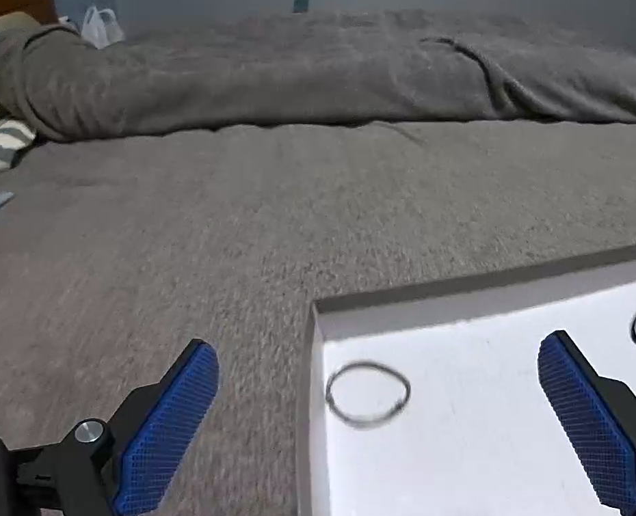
[request] Give the 3D distance separating the point at (177, 81) and the point at (140, 18).
[reply] The distance from the point at (177, 81) to the point at (140, 18) is 168.6 cm.
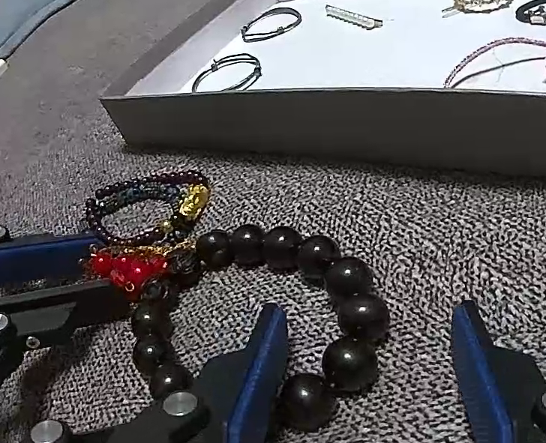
[request] Give the 3D distance separating the point at (471, 32) and the point at (253, 294).
[reply] The distance from the point at (471, 32) to the point at (253, 294) is 17.9 cm.
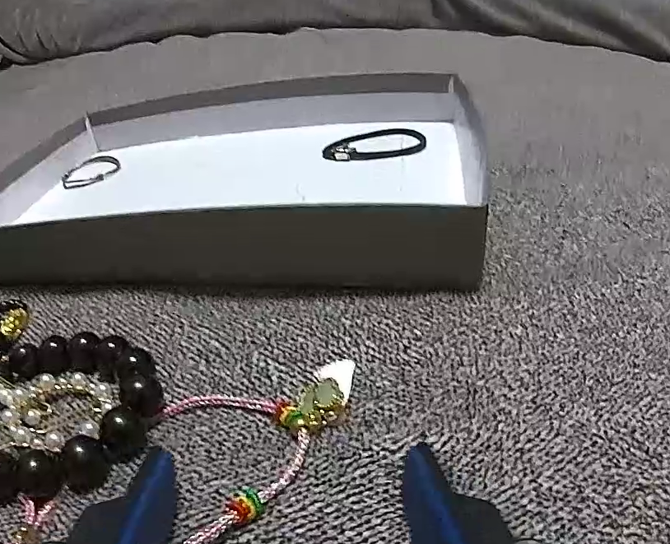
[request] Give the 3D distance separating the point at (416, 231) and the point at (350, 405).
[reply] The distance from the point at (416, 231) to the point at (350, 405) is 6.5 cm.
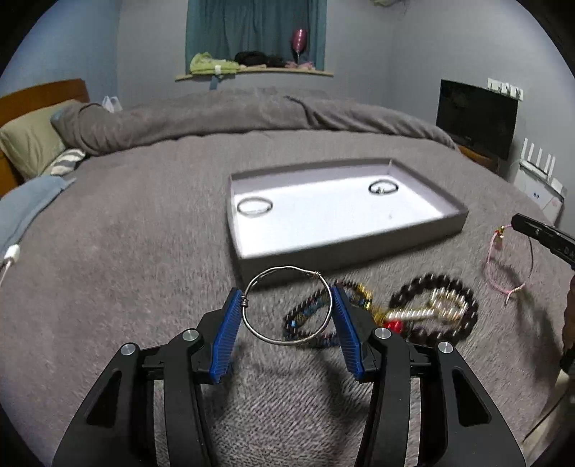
[request] Give the 3D distance separating the point at (327, 364) and the point at (180, 197).
[reply] The distance from the point at (327, 364) to the point at (180, 197) is 30.9 cm.
